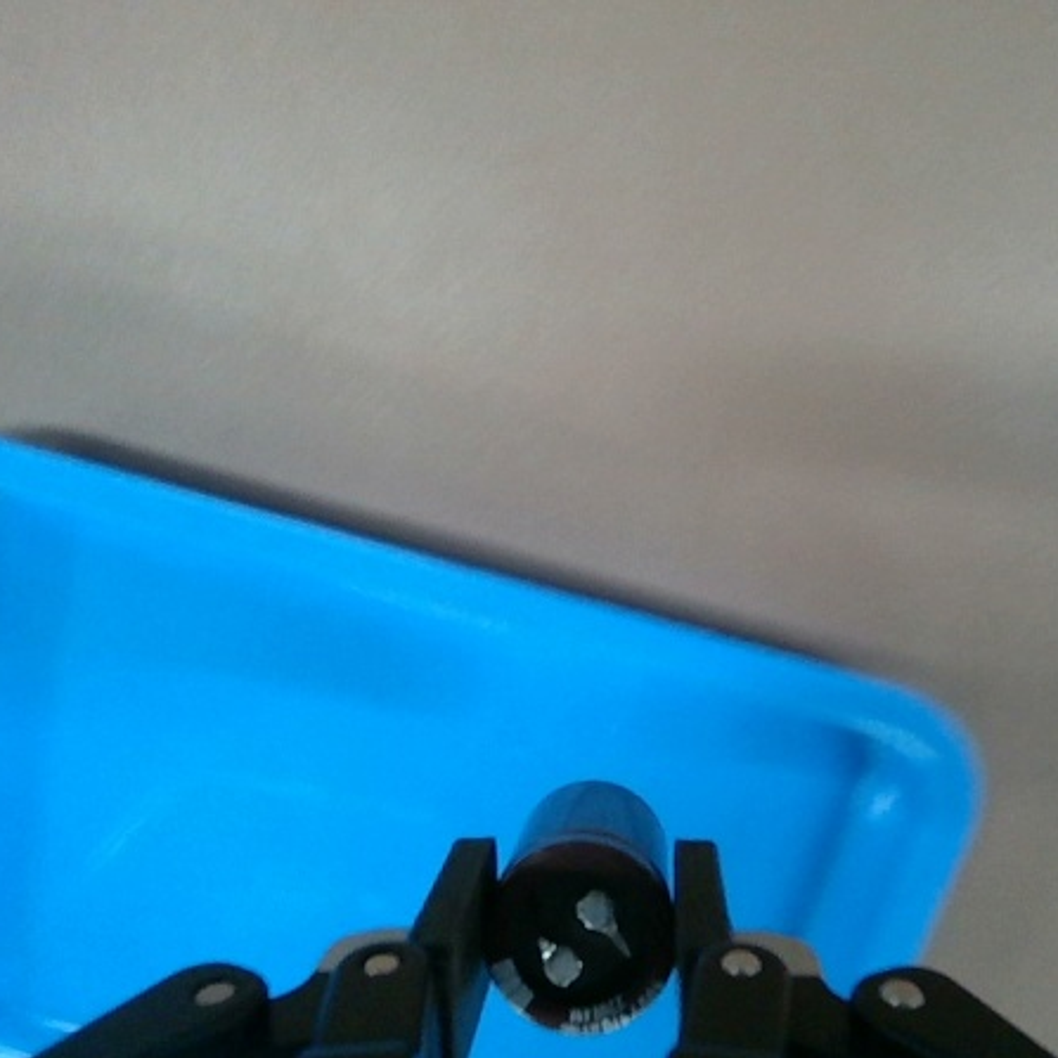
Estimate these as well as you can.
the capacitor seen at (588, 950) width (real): 28 millimeters
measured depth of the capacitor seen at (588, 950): 141 millimeters
